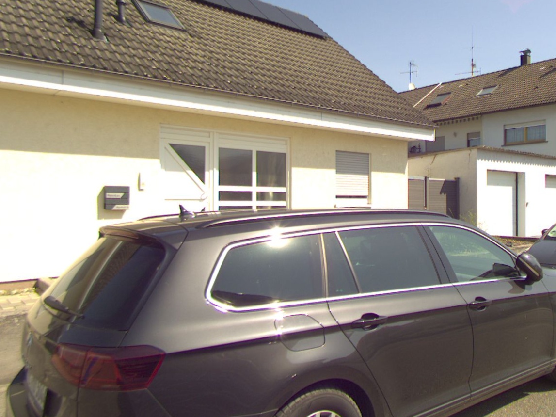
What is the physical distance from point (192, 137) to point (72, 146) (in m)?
2.02

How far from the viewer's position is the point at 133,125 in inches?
330

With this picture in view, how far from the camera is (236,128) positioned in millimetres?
9496

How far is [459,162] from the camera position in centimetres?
1393

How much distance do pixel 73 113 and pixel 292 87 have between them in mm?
4189

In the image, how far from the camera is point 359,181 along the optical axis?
37.5 ft

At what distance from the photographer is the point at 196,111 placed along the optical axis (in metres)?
8.88

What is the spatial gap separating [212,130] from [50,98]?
2702 mm

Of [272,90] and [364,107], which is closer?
[272,90]

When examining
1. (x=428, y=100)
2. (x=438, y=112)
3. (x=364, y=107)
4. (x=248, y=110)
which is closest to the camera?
(x=248, y=110)

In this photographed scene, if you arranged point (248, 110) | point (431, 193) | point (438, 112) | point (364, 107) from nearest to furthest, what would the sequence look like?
point (248, 110), point (364, 107), point (431, 193), point (438, 112)

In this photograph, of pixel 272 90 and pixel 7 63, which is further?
pixel 272 90

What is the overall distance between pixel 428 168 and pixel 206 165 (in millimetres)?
8342

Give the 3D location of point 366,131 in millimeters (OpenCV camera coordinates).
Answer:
(2082, -1734, 11062)

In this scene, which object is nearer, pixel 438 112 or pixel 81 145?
pixel 81 145

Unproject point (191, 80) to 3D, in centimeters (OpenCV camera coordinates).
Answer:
(-142, -207, 825)

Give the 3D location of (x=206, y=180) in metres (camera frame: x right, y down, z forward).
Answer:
(-1.32, -0.51, 9.25)

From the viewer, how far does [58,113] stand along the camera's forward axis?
775 centimetres

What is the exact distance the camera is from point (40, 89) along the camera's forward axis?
24.5 feet

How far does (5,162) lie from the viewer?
736cm

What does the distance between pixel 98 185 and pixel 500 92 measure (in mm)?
26113

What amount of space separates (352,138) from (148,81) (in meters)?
5.10

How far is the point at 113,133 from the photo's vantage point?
26.8 feet
